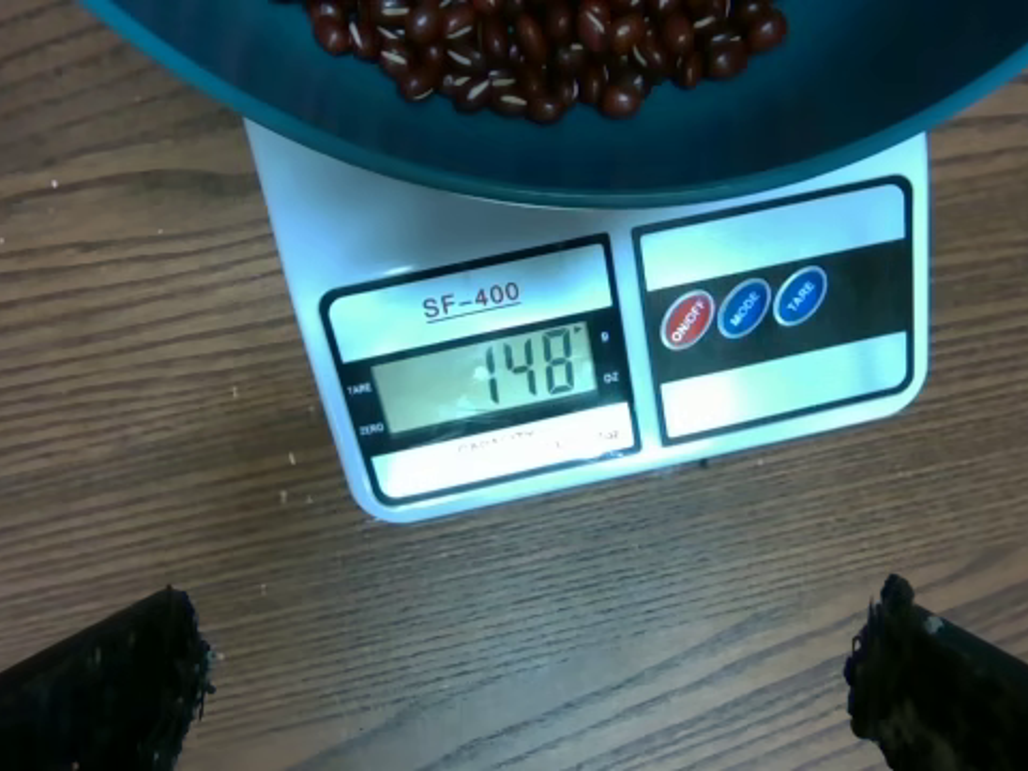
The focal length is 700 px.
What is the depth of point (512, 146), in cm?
11.7
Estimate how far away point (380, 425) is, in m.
0.17
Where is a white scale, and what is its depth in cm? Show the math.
Pixel: (557, 350)
Endpoints: (299, 321), (926, 333)
Size in pixels = √((926 - 299)² + (333 - 321)²) = 627 px
True size ≈ 15.7 cm
Distance from the camera = focal length · true size / size in pixels = 700 · 15.7 / 627 = 17.5 cm
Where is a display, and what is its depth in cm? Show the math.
Pixel: (521, 371)
Endpoints: (381, 399), (589, 356)
Size in pixels = √((589 - 381)² + (399 - 356)²) = 212 px
True size ≈ 5.2 cm
Distance from the camera = focal length · true size / size in pixels = 700 · 5.2 / 212 = 17.2 cm
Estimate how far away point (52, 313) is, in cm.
17.5
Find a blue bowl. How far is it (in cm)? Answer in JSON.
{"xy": [881, 65], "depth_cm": 10.5}
